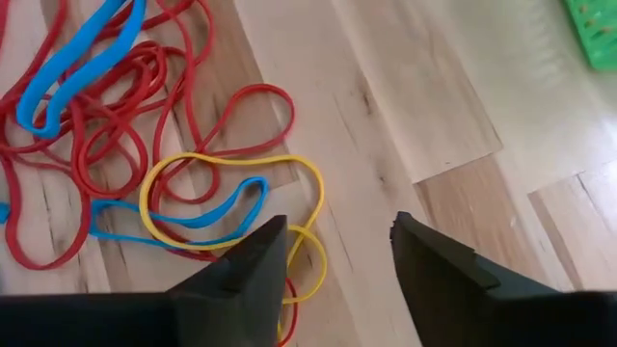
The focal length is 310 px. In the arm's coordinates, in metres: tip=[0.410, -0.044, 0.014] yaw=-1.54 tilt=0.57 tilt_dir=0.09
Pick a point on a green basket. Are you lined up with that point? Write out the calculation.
Green basket: pixel (596, 35)
Going straight down, the gripper lands at: (341, 229)
Offset right in the image ~ 0.110 m
Offset up in the image ~ 0.083 m
Image right, in the arm's axes = (cos(yaw), sin(yaw)) = (cos(-1.54), sin(-1.54)) = (0.031, -1.000)
Image up, in the arm's axes = (-sin(yaw), cos(yaw)) = (1.000, 0.031)
Move = offset right * image right + offset up * image up = 0.110 * (0.031, -1.000) + 0.083 * (1.000, 0.031) = (0.086, -0.107) m
New position = tip + move = (0.410, -0.044) + (0.086, -0.107) = (0.496, -0.151) m
Length of the move = sqrt(0.086**2 + (-0.107)**2) = 0.137 m
Lined up (within 0.02 m)? 0.137 >= 0.02, so no
